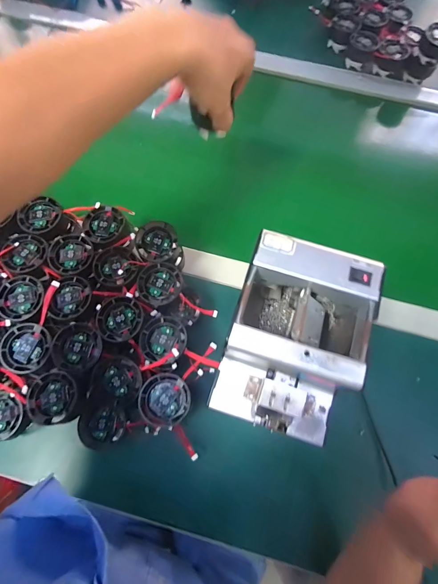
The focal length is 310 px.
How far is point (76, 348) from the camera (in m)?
0.338
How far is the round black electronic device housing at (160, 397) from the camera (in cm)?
32.9
